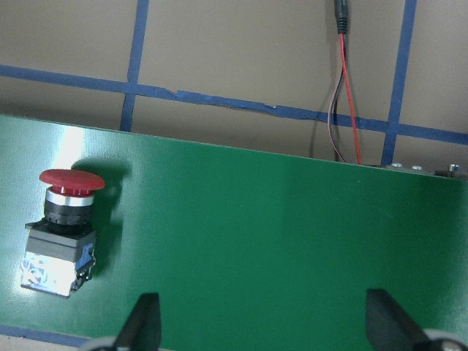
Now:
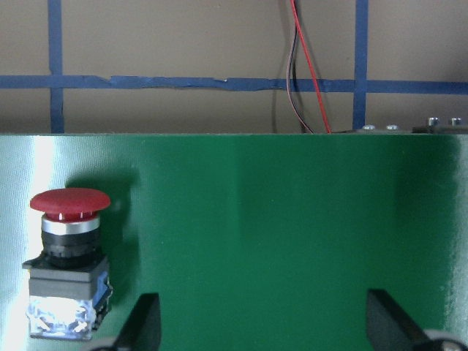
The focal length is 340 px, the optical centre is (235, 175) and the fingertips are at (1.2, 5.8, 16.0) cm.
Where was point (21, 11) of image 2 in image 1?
[111, 26]
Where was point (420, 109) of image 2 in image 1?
[444, 155]
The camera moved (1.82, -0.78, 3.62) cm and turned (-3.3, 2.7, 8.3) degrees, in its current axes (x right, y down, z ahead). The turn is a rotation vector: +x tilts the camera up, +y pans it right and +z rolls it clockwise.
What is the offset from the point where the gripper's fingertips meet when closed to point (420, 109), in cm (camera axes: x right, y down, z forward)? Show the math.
Same point in image 1: (444, 155)
Lens distortion: small
With the camera's turn undone = (444, 155) rotated by (3.3, -2.7, -8.3) degrees = (418, 108)
Parallax in x = 418 - 420 = -2 px, too small to triangulate
Depth: about 27.4 cm
Right of the camera = (x - centre x) * depth / focal length = (420 - 235) * 27.4 / 340 = 14.9 cm
Down from the camera = (y - centre y) * depth / focal length = (109 - 175) * 27.4 / 340 = -5.3 cm
Offset = (right, down, depth) - fingertips = (14.9, -5.3, 27.4) - (1.2, 5.8, 16.0) = (13.7, -11.1, 11.4) cm
Between the fingers? no
